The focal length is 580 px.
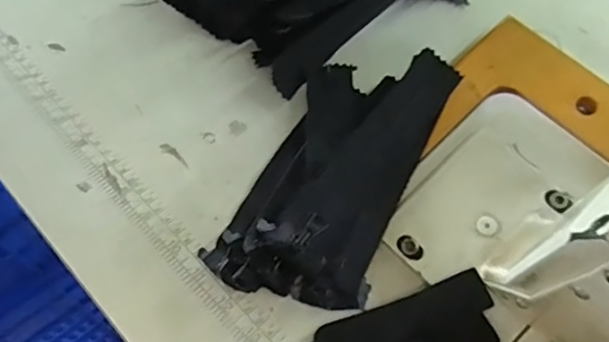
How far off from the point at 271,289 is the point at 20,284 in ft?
1.650

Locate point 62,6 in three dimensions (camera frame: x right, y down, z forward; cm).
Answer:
(-19.3, -13.1, 45.7)

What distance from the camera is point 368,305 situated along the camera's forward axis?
348mm

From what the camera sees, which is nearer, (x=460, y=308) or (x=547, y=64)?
(x=460, y=308)

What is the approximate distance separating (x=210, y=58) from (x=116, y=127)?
0.287 ft

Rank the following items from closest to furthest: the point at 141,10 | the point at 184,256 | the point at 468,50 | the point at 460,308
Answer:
1. the point at 460,308
2. the point at 184,256
3. the point at 468,50
4. the point at 141,10

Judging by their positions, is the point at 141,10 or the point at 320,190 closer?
the point at 320,190

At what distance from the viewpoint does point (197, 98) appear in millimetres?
423

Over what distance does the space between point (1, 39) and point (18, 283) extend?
15.12 inches

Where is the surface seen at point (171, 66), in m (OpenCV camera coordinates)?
(-0.100, -0.079, 0.433)

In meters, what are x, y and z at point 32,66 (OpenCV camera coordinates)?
(-0.205, -0.079, 0.434)

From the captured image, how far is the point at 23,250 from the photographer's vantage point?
66.4 centimetres

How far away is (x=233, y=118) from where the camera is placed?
0.413m

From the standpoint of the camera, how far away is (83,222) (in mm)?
368

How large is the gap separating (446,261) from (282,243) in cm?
10.0

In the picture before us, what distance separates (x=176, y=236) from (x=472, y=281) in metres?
0.186

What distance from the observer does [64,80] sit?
43.0 cm

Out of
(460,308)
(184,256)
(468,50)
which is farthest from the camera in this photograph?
(468,50)

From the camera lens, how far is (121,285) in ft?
1.133

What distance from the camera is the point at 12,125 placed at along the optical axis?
40.6 centimetres

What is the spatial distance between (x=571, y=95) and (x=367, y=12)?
0.508ft

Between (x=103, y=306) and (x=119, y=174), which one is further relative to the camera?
(x=119, y=174)

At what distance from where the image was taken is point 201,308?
0.351 m
